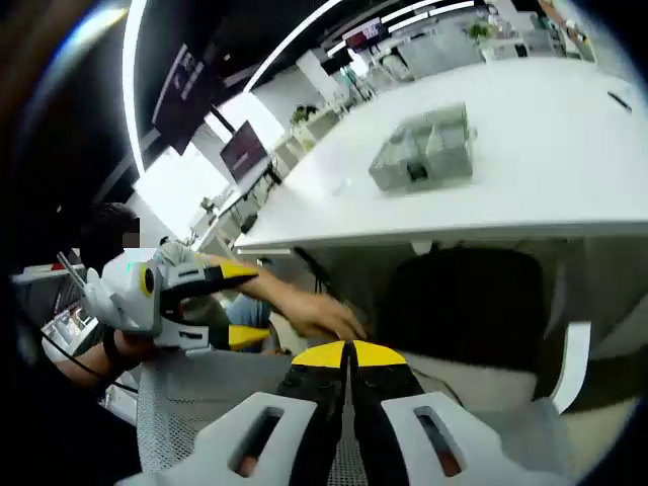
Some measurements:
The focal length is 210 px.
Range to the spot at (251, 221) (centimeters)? approximately 78.2 centimeters
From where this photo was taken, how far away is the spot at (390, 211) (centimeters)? approximately 31.9 centimeters
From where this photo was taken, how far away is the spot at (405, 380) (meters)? approximately 0.068 meters
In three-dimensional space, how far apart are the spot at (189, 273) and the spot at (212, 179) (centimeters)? approximately 409.5 centimeters
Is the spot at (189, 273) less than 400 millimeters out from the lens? yes
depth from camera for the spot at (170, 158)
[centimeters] approximately 268.0 centimeters
